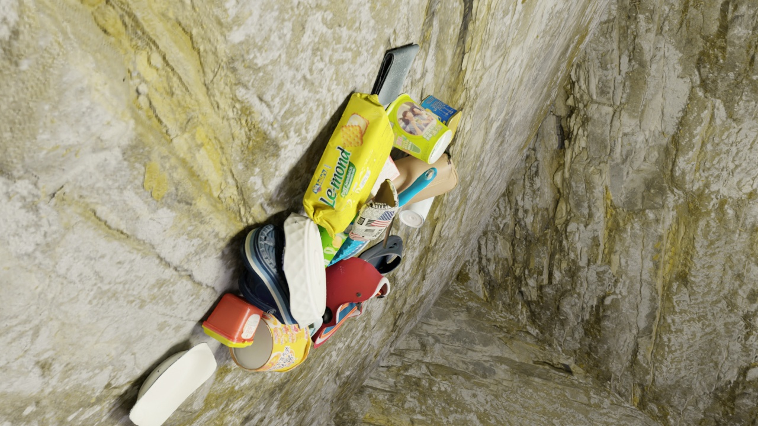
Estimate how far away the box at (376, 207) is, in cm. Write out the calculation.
Edge pixels: (393, 183), (349, 237)
Physical size across the line of sight ≈ 13.3 cm
Size in the image = √((393 − 349)² + (237 − 183)²) = 70 px
Focal length ≈ 540 px
Depth = focal length × physical size / size in the image = 540 × 13.3 / 70 = 102.6 cm
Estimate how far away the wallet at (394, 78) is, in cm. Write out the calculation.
Edge pixels: (411, 43), (383, 106)
Physical size across the line of sight ≈ 12.5 cm
Size in the image = √((411 − 383)² + (106 − 43)²) = 69 px
Depth = focal length × physical size / size in the image = 540 × 12.5 / 69 = 97.8 cm
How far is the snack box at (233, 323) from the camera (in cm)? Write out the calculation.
Edge pixels: (207, 317), (252, 343)
Physical size across the line of sight ≈ 9.1 cm
Size in the image = √((252 − 207)² + (343 − 317)²) = 52 px
Depth = focal length × physical size / size in the image = 540 × 9.1 / 52 = 94.5 cm
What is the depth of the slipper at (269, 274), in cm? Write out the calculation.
Edge pixels: (267, 224), (283, 324)
Physical size across the line of sight ≈ 17.8 cm
Size in the image = √((283 − 267)² + (324 − 224)²) = 101 px
Depth = focal length × physical size / size in the image = 540 × 17.8 / 101 = 95.2 cm
